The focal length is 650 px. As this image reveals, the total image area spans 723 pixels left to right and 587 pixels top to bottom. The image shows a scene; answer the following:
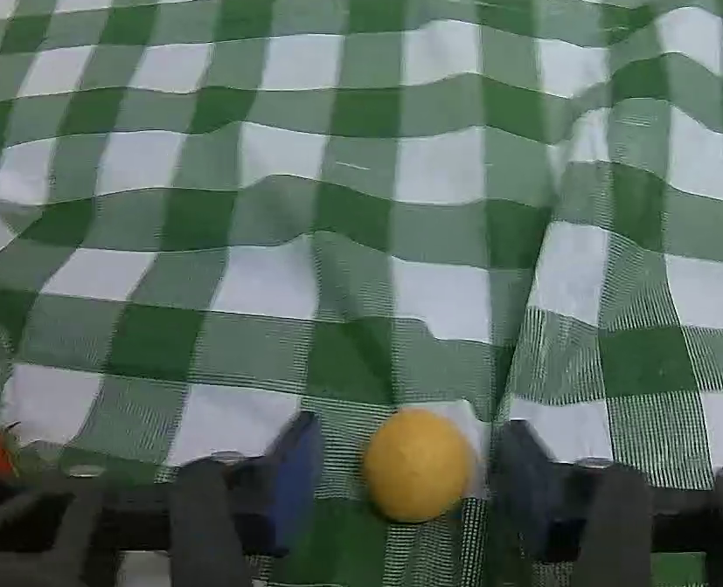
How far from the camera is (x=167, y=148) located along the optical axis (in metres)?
0.246

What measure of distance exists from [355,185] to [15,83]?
18.4 centimetres

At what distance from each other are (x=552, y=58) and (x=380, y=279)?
136mm

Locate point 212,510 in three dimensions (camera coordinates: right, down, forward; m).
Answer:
(-0.020, 0.029, 0.083)

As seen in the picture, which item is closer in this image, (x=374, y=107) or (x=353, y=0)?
(x=374, y=107)

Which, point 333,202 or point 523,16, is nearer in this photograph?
point 333,202

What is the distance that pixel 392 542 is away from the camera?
0.464ft

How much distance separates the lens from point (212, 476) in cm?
9.4

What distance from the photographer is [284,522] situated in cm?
9.4

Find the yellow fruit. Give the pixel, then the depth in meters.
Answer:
(417,464), 0.144 meters

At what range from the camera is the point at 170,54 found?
276mm

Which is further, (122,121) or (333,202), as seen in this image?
(122,121)

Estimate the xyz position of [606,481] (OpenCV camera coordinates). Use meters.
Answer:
(0.035, 0.028, 0.087)

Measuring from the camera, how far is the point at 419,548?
13.9cm

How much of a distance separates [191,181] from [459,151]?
0.099m

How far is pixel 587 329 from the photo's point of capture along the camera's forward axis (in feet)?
0.578

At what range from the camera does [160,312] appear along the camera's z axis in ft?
0.645

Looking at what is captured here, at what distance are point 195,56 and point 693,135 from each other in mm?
214
